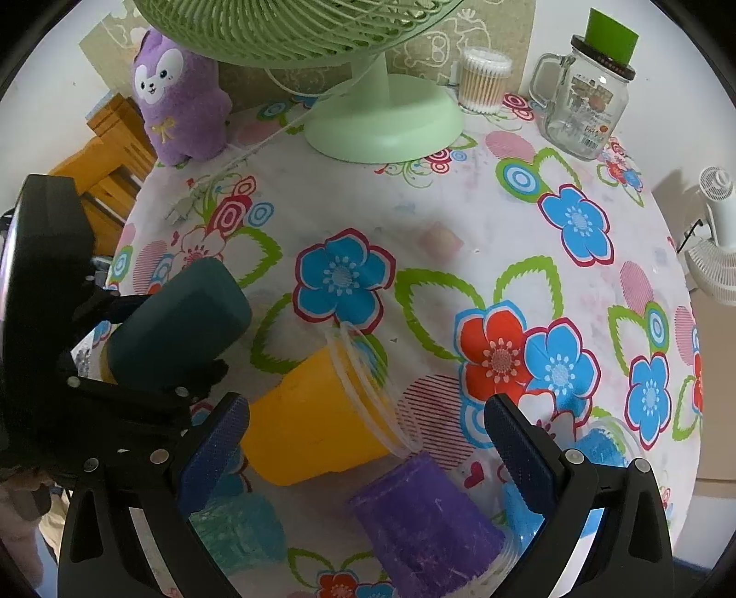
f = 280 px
> Out of the surface at (413, 143) and the surface at (405, 400), which is closer in? Tell me briefly.
Pretty sure it's the surface at (405, 400).
> Out of the surface at (230, 382) and the surface at (128, 350), which is closer in? Tell me briefly.
Pretty sure it's the surface at (128, 350).
> Compute the norm of the vector from the surface at (405, 400) to the surface at (245, 451). In meters, please. Tell me briefly.
Estimated: 0.102 meters.
> From where this photo was taken, how far away is the surface at (245, 451) in meters? Tell me briefly.
The depth is 0.128 meters.
> the depth at the surface at (161, 349) in meters? Tell me briefly.
It's 0.135 meters away.
> Give me the range from the camera to the surface at (347, 355). In meters, please. Tell me briefly.
0.123 meters.
> How far apart, point to point, are the surface at (347, 355) and the surface at (230, 382) in meters? Tell me briefly.
About 0.121 meters apart.
